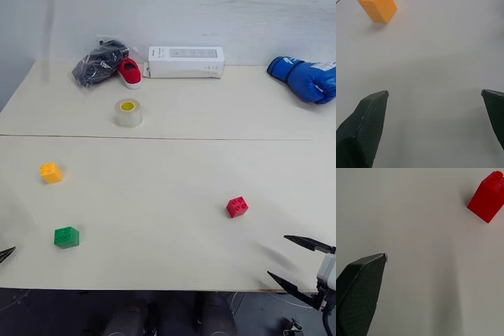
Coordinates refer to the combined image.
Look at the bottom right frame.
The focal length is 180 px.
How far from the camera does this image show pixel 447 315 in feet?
0.447

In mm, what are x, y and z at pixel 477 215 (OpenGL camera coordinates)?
(66, 42, -194)

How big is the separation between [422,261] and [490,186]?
10.2 cm

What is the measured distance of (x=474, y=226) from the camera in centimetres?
18.4

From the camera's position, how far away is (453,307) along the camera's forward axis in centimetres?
13.9

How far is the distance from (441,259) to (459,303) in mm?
42

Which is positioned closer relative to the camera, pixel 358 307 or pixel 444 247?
pixel 358 307

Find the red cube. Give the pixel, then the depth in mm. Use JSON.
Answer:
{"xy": [491, 196], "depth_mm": 171}

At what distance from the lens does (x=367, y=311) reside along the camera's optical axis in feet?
0.249

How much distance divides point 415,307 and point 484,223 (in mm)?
119

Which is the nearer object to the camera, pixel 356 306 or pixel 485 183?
pixel 356 306

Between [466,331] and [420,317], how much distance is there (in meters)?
0.037

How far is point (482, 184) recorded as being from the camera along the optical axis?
170 mm

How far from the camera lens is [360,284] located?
0.070 m

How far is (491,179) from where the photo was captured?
0.563 feet

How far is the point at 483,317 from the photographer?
137 millimetres

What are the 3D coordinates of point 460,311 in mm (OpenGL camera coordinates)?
(33, -48, -139)

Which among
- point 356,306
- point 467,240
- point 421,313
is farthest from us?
point 467,240
